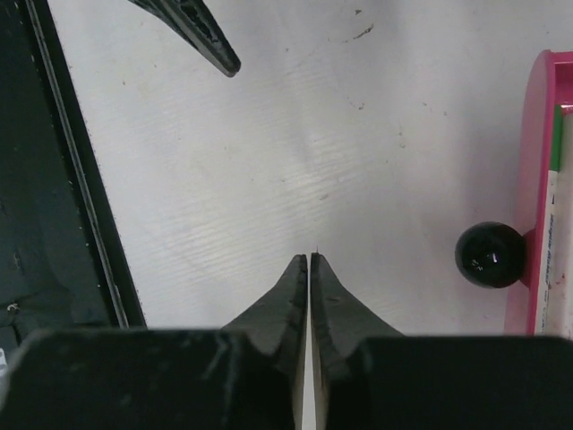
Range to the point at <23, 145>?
33.1 cm
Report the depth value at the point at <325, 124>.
29.4 cm
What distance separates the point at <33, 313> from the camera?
33.3 cm
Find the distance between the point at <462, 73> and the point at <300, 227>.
16.7 cm
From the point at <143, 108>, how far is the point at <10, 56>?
12.2 cm
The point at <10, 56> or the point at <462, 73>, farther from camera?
the point at <10, 56>
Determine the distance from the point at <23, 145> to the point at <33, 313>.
14.0 cm
